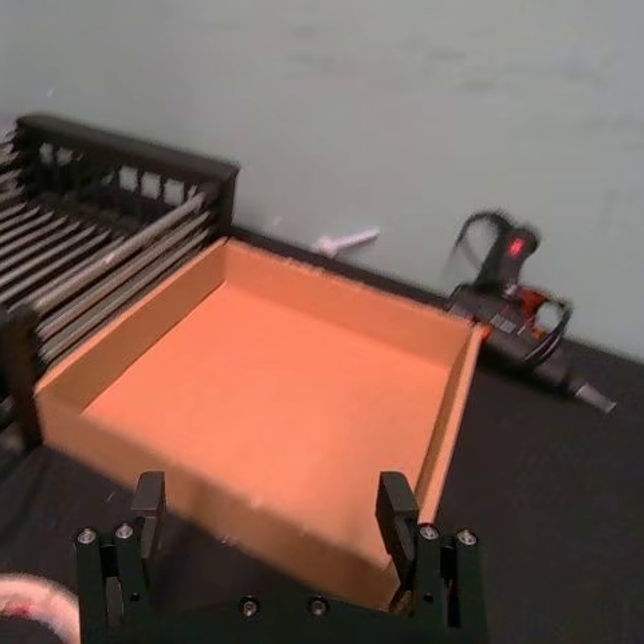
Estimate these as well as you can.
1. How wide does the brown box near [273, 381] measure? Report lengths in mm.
I'd estimate 201 mm.
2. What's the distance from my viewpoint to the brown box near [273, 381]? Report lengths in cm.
It's about 34.7 cm away.
